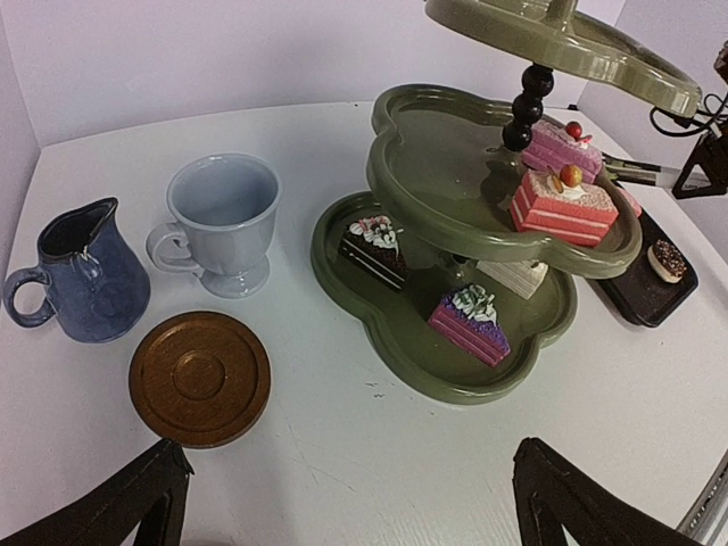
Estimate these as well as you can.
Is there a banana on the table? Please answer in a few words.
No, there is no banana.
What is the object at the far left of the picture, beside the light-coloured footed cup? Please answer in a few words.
A dark blue pitcher
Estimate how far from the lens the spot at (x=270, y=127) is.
49.7 cm
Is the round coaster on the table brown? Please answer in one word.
Yes
